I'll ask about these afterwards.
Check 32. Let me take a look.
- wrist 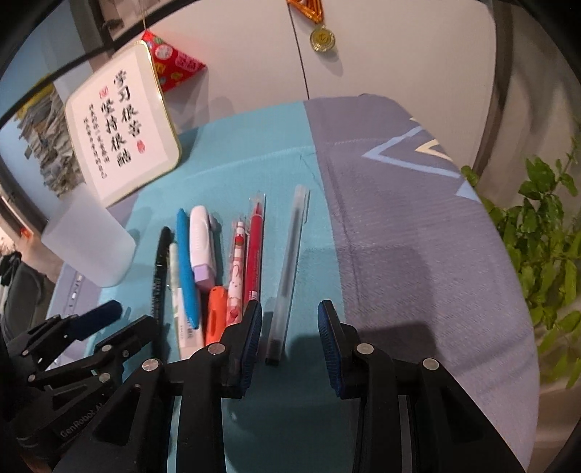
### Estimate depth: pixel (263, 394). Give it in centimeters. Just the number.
11.1

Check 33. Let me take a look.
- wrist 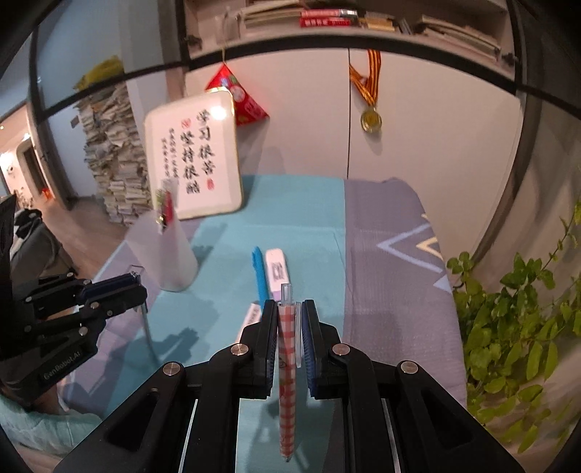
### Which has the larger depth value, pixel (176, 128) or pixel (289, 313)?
pixel (176, 128)

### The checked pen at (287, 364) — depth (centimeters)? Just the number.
11.2

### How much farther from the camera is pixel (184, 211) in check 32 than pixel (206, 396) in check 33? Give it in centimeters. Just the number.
16.6

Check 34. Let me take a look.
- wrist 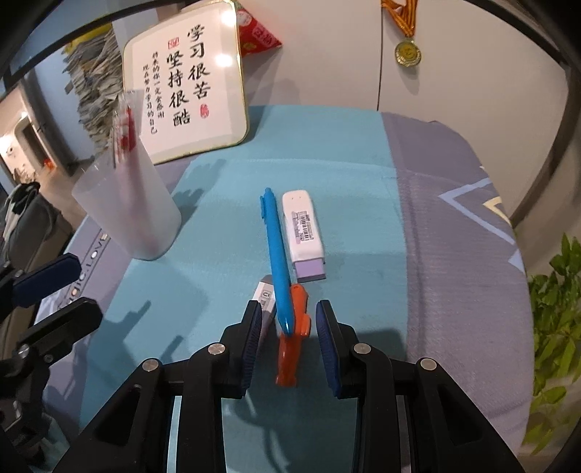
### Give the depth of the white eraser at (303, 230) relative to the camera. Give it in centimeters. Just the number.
16.4

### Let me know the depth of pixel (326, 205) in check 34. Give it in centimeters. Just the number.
19.7

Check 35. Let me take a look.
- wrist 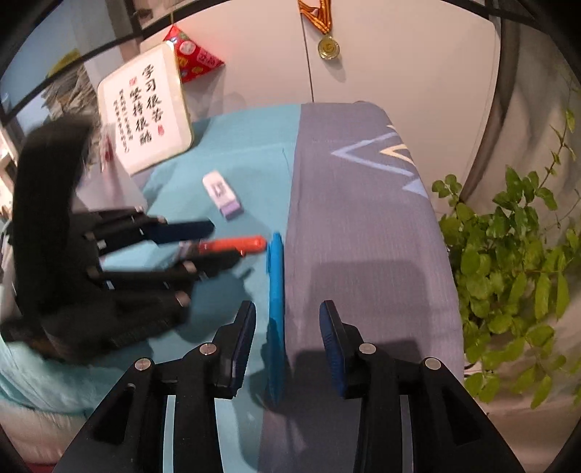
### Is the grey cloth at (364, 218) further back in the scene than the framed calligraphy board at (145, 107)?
No.

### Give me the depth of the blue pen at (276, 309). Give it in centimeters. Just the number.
16.1

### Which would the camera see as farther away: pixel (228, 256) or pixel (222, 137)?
pixel (222, 137)

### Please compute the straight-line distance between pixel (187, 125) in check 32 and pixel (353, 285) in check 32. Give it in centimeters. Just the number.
65.3

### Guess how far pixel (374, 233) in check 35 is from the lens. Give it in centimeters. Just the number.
19.3

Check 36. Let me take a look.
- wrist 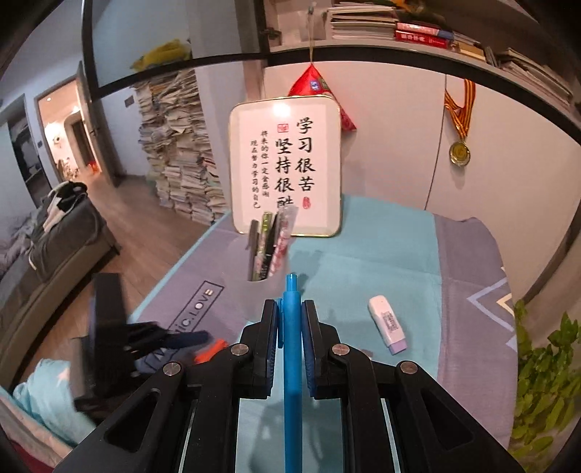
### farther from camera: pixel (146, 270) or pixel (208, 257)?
pixel (146, 270)

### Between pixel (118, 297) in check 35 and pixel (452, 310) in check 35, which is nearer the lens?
pixel (118, 297) in check 35

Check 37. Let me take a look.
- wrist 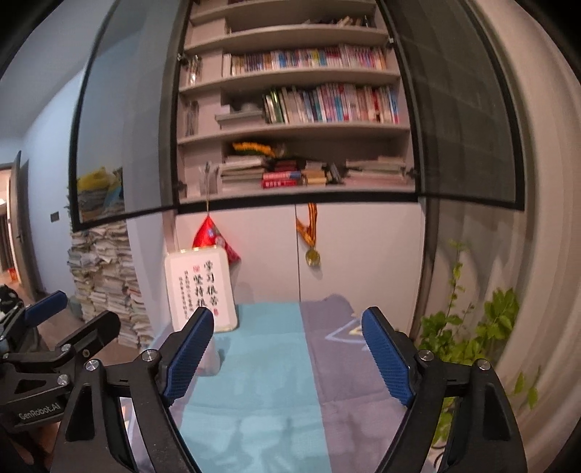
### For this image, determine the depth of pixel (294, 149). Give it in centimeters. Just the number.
102.6

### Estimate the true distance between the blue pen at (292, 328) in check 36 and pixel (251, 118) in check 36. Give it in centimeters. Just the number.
35.1

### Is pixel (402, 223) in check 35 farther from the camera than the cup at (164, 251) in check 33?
No.

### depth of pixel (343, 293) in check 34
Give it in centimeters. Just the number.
15.1

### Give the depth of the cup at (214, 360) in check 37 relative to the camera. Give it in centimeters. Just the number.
42.1

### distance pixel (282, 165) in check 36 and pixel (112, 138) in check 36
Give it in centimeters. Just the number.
325.4

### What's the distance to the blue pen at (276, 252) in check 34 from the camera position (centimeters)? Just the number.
15.8

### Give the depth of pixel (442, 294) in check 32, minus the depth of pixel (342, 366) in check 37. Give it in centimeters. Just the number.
-30.8

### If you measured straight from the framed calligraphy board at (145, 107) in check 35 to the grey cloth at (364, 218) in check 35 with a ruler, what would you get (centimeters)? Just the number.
41.4

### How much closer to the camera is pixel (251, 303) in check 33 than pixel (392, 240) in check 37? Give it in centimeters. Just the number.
57.1

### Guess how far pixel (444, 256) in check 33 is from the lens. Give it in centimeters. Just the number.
69.8

